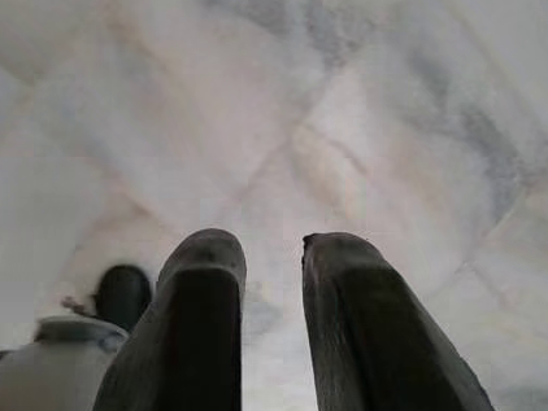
1. 40 cm — is the point at (152, 240) closer than that to the camera?
[A] Yes [B] No
[B]
2. 85 cm — is the point at (333, 27) closer than that to the camera?
[A] No [B] Yes
[B]
3. 28 cm — is the point at (24, 114) closer than that to the camera?
[A] No [B] Yes
[A]
4. 3.6 cm — is the point at (348, 328) closer than that to the camera?
[A] No [B] Yes
[A]
5. 100 cm — is the point at (481, 26) closer than that to the camera?
[A] No [B] Yes
[B]
6. 40 cm — is the point at (230, 18) closer than that to the camera?
[A] No [B] Yes
[A]
